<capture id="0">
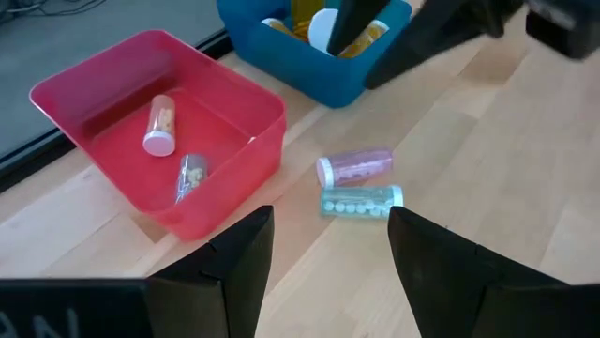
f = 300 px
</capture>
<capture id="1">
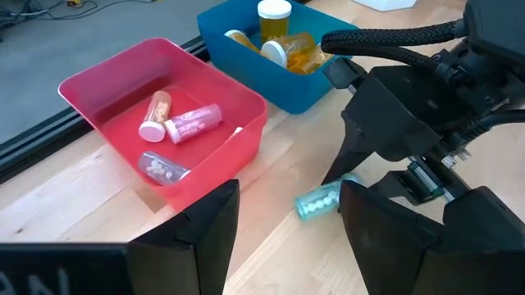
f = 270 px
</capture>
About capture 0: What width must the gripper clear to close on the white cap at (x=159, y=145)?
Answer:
Around 28 millimetres
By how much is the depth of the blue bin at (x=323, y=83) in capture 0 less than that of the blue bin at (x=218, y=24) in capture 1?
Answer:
61 millimetres
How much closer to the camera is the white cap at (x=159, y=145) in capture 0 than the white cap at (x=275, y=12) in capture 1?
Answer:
78 millimetres
